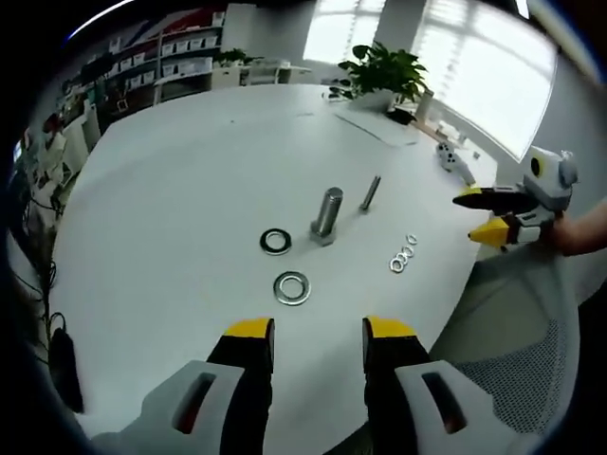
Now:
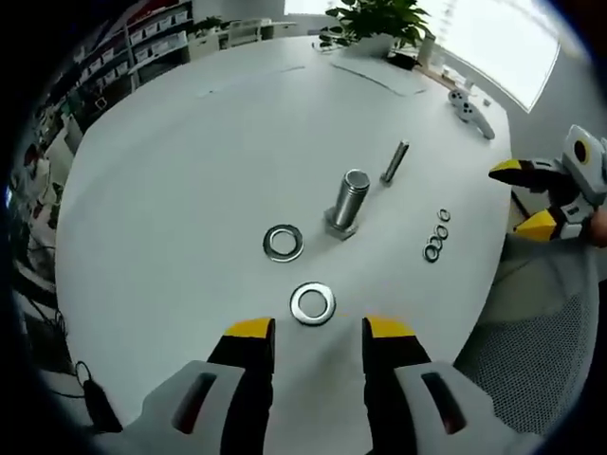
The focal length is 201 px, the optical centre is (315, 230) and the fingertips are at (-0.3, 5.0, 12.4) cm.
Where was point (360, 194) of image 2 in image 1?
[337, 203]
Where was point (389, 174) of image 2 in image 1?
[366, 203]
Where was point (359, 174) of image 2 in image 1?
[338, 190]
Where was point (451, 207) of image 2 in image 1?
[419, 234]
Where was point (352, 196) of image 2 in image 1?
[331, 206]
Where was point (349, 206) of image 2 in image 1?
[329, 215]
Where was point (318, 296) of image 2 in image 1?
[298, 283]
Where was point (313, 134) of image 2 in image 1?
[310, 169]
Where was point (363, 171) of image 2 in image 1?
[341, 188]
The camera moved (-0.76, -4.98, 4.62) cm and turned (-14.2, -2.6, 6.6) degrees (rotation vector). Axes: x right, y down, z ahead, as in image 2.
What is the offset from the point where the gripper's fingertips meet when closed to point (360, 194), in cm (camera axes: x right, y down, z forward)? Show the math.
In image 1: (337, 203)
Lens distortion: small
With the camera's turn undone = (337, 203) rotated by (14.2, 2.6, -6.6) degrees = (342, 146)
Parallax in y = 146 - 194 = -48 px
Pixels from centre = 146 - 230 = -84 px
Depth = (focal length · move down - pixels from centre · move ahead) / parallax = (201 · (-4.98) - (-84) · 4.62) / (-48) = (-1000.98 - (-388.08)) / (-48) = -612.9 / (-48) = 12.8 cm
Right of the camera = (x - centre x) · depth / focal length = (360 - 315) · 12.8 / 201 = 2.9 cm
Down from the camera = (y - centre y) · depth / focal length = (194 - 230) · 12.8 / 201 = -2.3 cm
Offset = (right, down, depth) - fingertips = (2.9, -2.3, 12.8) - (-0.3, 5.0, 12.4) = (3.2, -7.3, 0.4) cm
Would closing now pinch that exact spot? no
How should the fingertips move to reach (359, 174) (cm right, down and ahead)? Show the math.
In image 1: (338, 190)
Lens distortion: small
With the camera's turn undone = (338, 190) rotated by (14.2, 2.6, -6.6) degrees = (341, 131)
Parallax in y = 131 - 174 = -43 px
Pixels from centre = 131 - 230 = -99 px
Depth = (focal length · move down - pixels from centre · move ahead) / parallax = (201 · (-4.98) - (-99) · 4.62) / (-43) = (-1000.98 - (-457.38)) / (-43) = -543.6 / (-43) = 12.6 cm
Right of the camera ≈ 2.9 cm
Down from the camera ≈ -3.6 cm
Offset = (right, down, depth) - fingertips = (2.9, -3.6, 12.6) - (-0.3, 5.0, 12.4) = (3.2, -8.6, 0.2) cm
Would closing now pinch that exact spot? no
